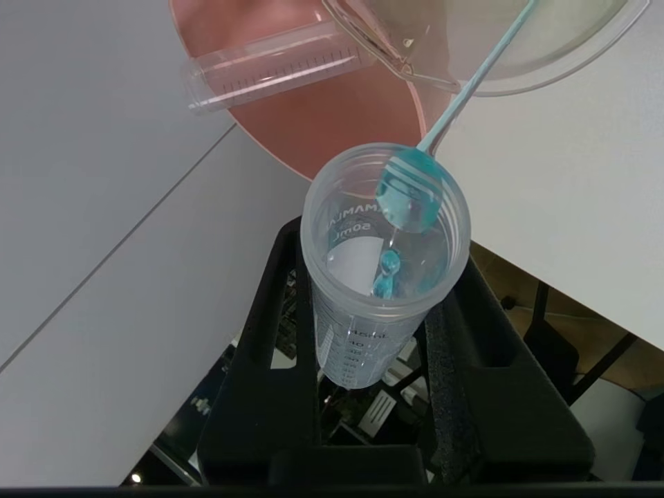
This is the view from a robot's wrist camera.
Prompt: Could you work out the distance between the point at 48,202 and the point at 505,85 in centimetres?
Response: 30.6 cm.

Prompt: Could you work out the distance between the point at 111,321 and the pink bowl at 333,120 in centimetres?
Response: 30.4 cm.

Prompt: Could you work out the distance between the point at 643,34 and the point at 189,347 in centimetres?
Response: 58.7 cm.

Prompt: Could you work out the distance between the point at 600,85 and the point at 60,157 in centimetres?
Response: 31.5 cm.

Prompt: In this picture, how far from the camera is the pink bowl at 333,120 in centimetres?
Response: 28.0 cm.

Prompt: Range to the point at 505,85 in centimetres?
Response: 10.2 cm.

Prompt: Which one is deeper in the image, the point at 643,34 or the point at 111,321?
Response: The point at 111,321.

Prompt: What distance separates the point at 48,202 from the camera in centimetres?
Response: 30.0 cm.

